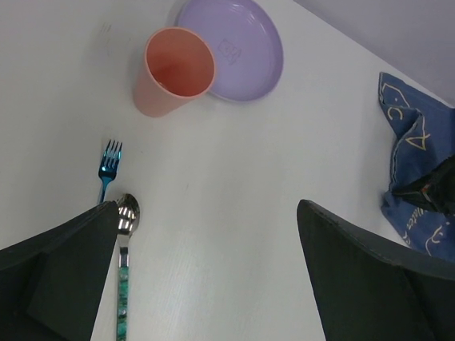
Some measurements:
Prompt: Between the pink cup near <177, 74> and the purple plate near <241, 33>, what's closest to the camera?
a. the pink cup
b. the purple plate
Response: a.

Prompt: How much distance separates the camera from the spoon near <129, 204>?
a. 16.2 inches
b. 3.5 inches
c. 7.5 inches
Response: a.

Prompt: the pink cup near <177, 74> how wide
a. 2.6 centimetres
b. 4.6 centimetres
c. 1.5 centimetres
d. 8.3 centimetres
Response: d.

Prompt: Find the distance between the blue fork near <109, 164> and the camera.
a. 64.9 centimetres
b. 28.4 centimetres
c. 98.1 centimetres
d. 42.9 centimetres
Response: d.

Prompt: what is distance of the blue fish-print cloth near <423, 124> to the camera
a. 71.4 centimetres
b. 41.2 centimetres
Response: a.

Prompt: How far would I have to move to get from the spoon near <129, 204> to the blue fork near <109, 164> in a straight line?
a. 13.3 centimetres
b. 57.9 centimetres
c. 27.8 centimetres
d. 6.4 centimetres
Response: d.

